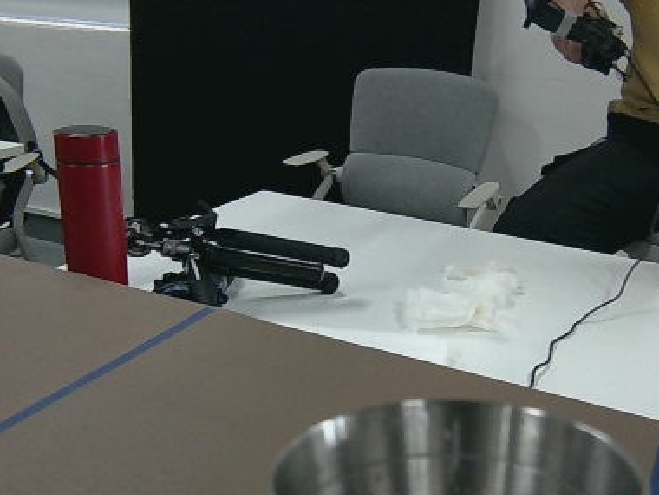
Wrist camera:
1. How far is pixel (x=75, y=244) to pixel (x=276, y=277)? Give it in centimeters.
Approximately 24.9 centimeters.
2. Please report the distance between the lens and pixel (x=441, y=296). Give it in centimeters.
Approximately 101.0 centimeters.
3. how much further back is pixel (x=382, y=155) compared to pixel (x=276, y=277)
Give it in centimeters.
Approximately 134.5 centimeters.
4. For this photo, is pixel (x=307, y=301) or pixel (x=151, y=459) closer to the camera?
Pixel (x=151, y=459).
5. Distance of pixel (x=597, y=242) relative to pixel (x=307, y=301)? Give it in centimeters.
Approximately 57.9 centimeters.
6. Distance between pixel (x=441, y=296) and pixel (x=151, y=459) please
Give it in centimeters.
Approximately 56.4 centimeters.
